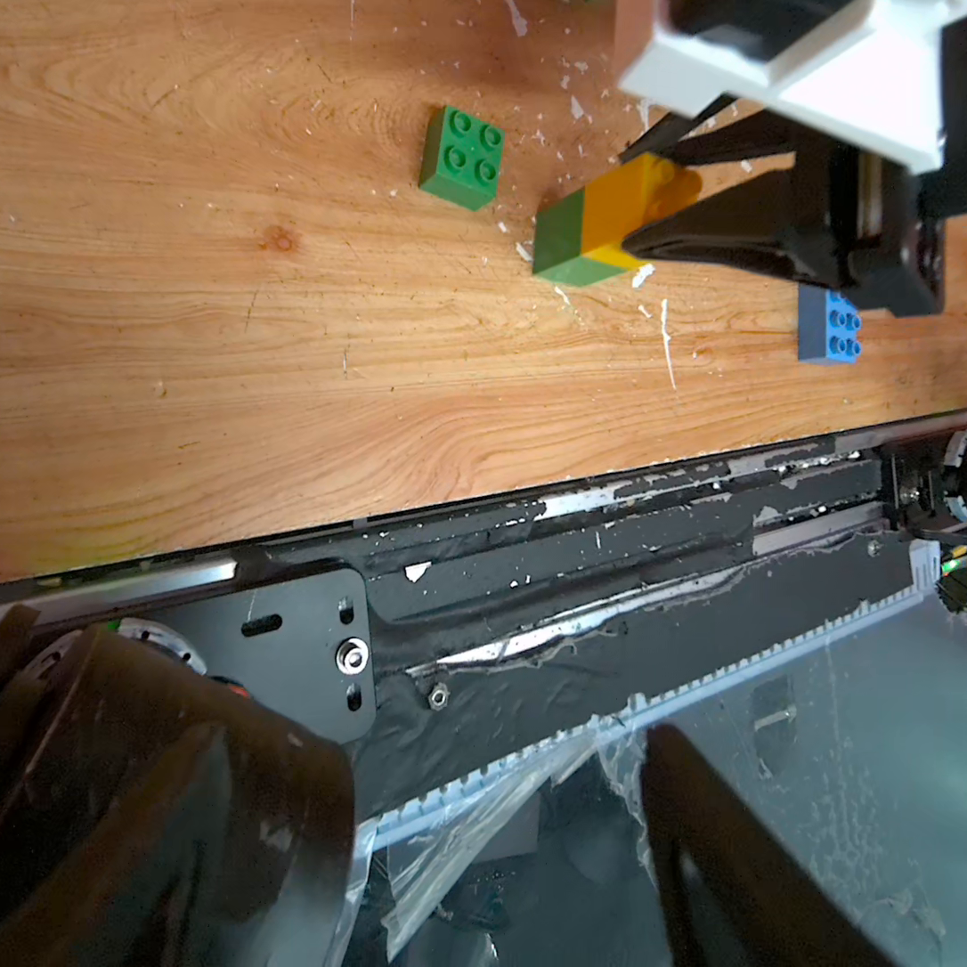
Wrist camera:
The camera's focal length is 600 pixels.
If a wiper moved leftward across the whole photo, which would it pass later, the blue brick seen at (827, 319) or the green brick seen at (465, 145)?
the green brick

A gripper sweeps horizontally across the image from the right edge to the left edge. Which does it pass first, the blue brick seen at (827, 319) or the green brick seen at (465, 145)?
the blue brick

